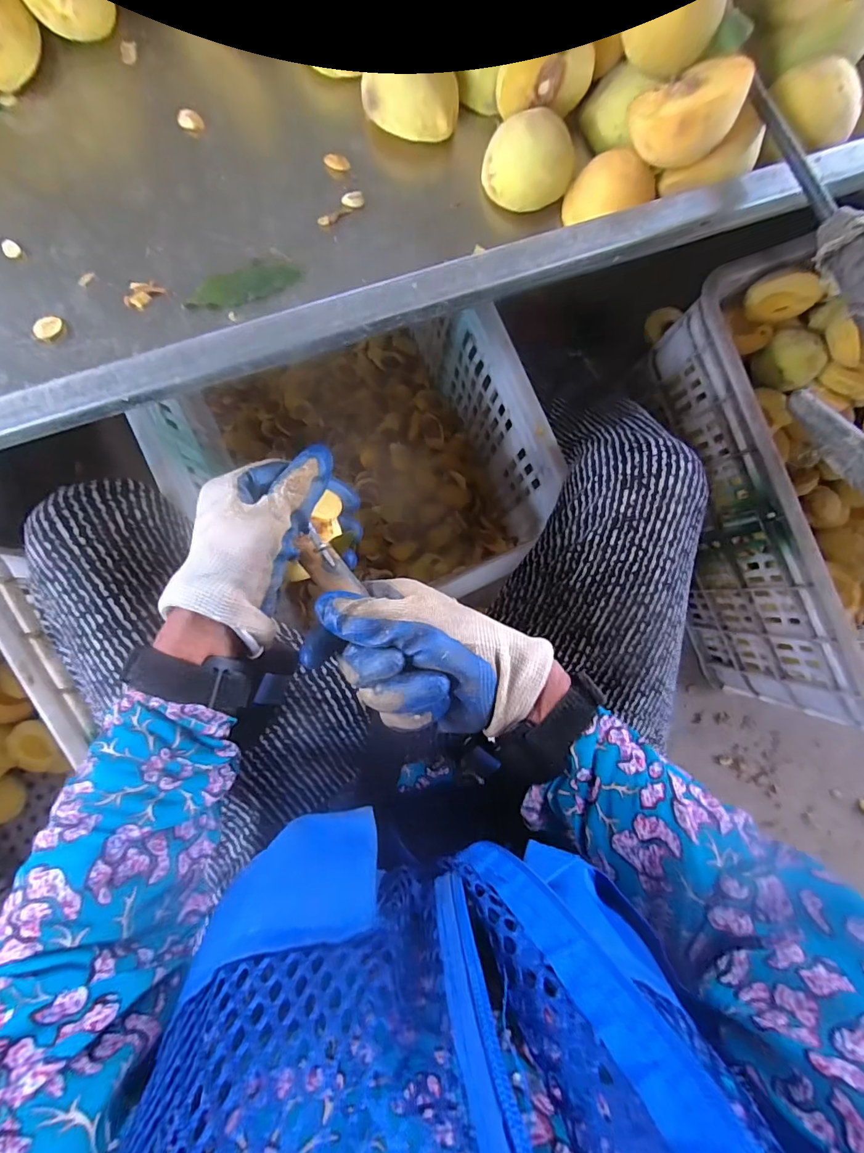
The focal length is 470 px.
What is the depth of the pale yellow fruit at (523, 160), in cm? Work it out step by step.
Edges: (528, 109), (528, 213)
Physical size ≈ 7.3 cm
Size in pixels = 213 - 109 = 104 px
Depth = focal length × physical size / size in pixels = 470 × 7.3 / 104 = 33.0 cm
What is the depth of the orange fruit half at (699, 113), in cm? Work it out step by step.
Edges: (630, 140), (755, 71)
Physical size ≈ 8.9 cm
Size in pixels = √((755 - 630)² + (140 - 71)²) = 143 px
Depth = focal length × physical size / size in pixels = 470 × 8.9 / 143 = 29.3 cm
